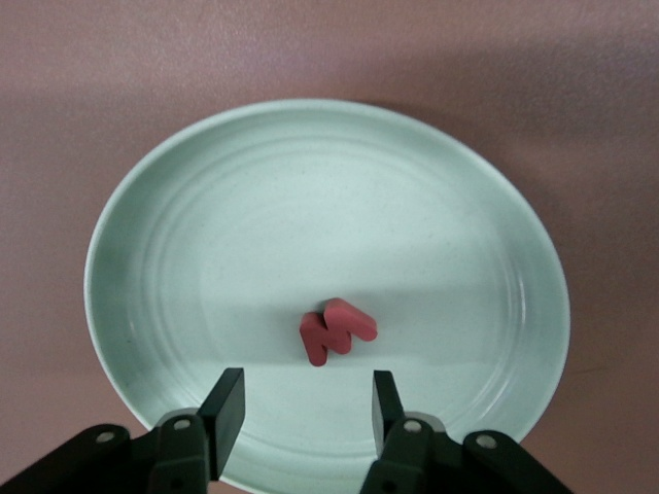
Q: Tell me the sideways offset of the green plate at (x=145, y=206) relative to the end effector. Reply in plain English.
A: With respect to the gripper tips, the lateral displacement of the green plate at (x=145, y=206) is 6.6 cm left.
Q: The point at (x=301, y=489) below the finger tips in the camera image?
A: Yes.
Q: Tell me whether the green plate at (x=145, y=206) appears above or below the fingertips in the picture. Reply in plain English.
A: The green plate at (x=145, y=206) appears above the fingertips in the picture.
